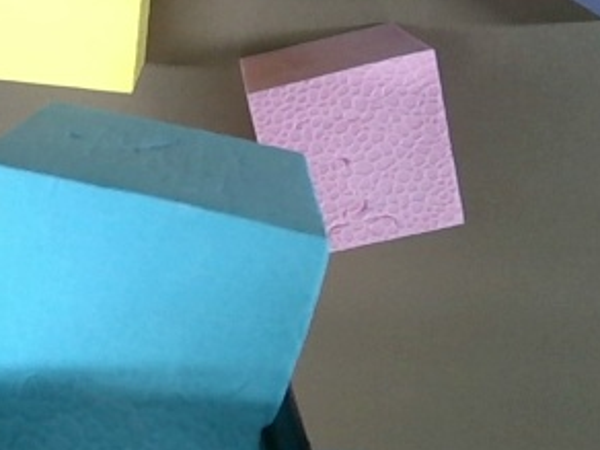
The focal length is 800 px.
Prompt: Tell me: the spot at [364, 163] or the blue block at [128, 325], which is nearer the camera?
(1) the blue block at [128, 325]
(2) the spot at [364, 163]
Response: 1

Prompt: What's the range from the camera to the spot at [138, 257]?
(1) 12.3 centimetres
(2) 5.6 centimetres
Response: 1

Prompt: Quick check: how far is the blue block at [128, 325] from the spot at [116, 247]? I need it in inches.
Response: 0.5 inches

